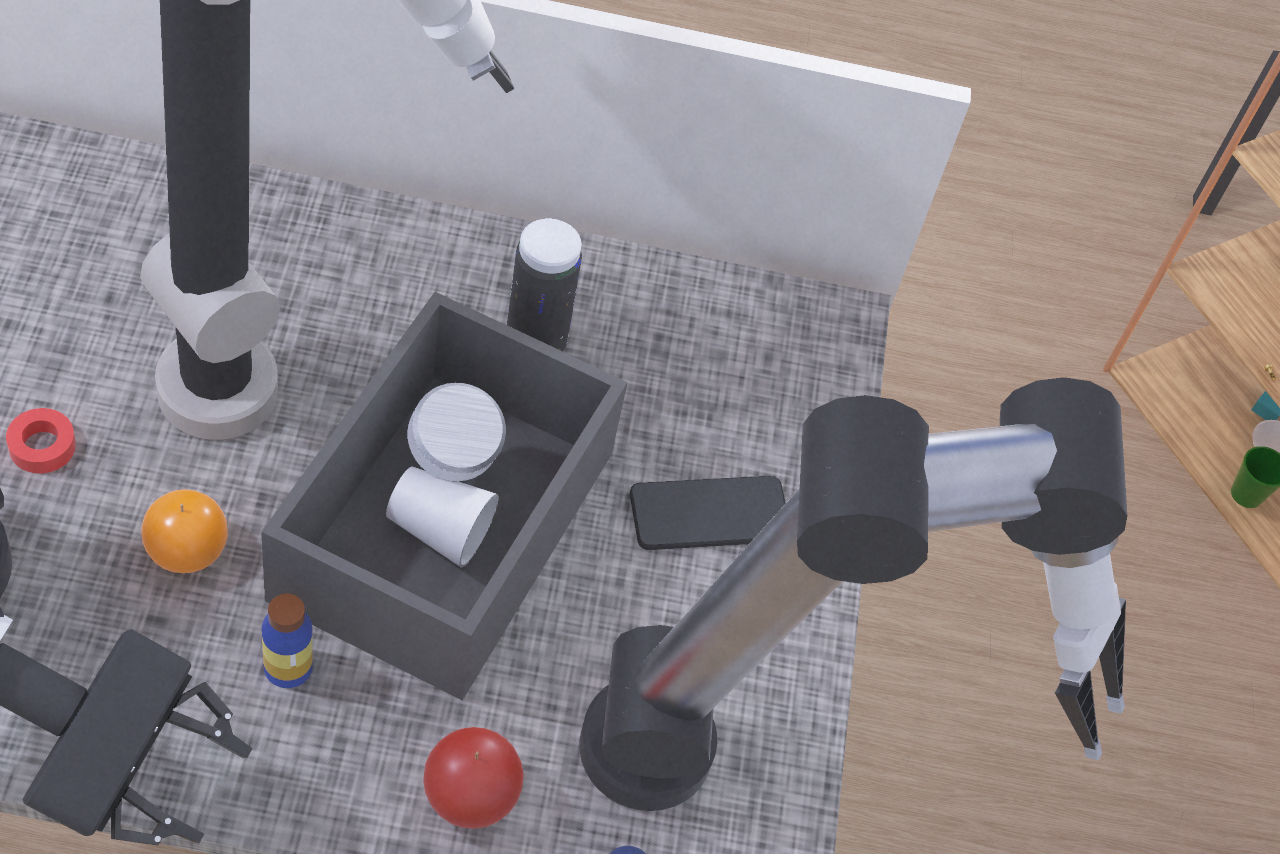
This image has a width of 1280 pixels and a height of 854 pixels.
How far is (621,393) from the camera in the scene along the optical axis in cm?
177.7

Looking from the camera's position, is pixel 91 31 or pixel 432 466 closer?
pixel 432 466

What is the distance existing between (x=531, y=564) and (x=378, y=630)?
14.8 cm

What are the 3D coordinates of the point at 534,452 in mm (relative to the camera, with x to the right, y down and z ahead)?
(-101, 24, 1865)

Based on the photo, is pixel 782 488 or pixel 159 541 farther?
pixel 782 488

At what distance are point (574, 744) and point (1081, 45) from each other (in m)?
2.099

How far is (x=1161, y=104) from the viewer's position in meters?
3.333

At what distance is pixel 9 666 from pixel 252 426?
1.391ft

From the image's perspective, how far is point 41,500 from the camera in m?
1.768

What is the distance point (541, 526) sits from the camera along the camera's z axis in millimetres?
1695

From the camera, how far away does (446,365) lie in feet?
6.140

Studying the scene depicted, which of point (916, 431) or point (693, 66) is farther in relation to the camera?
point (693, 66)

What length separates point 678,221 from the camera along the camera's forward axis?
2036mm

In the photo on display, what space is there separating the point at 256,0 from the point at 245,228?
0.329 meters

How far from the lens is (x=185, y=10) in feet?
4.673

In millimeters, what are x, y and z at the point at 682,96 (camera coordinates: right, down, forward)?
(41, -320, 1889)

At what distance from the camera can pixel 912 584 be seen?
8.935 ft

